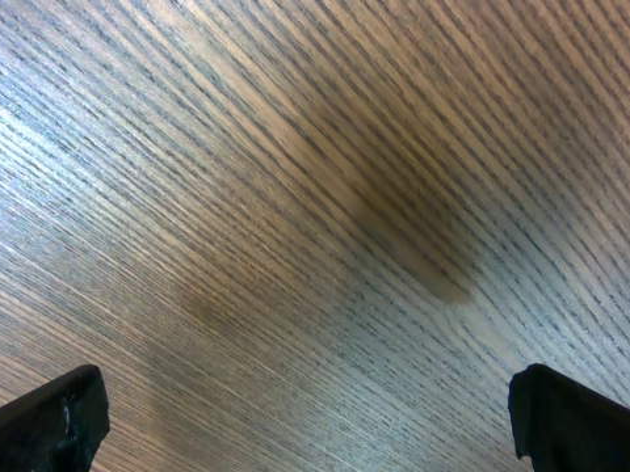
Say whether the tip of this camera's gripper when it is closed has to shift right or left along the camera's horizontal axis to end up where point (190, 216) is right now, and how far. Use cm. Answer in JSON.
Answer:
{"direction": "left", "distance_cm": 2.9}

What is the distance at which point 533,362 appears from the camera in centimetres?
11.8

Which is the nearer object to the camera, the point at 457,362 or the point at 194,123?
the point at 194,123

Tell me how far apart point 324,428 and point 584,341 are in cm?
7.9

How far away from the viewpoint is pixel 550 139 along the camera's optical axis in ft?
0.304

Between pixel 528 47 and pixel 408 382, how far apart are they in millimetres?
90

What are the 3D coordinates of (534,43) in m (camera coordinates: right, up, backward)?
(0.044, 0.039, -0.085)

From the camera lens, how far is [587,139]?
3.64 inches

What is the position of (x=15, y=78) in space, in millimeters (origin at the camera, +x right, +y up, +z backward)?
(-65, 34, -91)

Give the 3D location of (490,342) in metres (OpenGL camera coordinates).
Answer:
(0.048, -0.029, -0.116)

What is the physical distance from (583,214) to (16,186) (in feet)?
0.444

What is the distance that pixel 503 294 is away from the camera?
109 mm

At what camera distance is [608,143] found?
0.304ft

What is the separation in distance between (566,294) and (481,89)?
2.28 inches

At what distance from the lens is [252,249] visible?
4.20 inches

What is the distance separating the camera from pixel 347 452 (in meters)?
0.136

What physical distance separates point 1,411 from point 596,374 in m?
0.141

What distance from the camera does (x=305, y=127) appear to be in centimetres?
9.4

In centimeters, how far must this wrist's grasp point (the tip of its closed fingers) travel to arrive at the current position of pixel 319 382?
3.0

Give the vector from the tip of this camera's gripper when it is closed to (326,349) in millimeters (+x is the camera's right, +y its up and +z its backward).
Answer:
(4, 2, -24)

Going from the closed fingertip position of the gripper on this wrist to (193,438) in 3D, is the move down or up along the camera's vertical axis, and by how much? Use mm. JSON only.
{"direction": "down", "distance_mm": 31}

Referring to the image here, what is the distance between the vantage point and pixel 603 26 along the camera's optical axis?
0.083 meters

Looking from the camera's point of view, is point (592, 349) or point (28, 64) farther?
point (592, 349)

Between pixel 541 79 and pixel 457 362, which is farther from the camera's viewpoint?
pixel 457 362
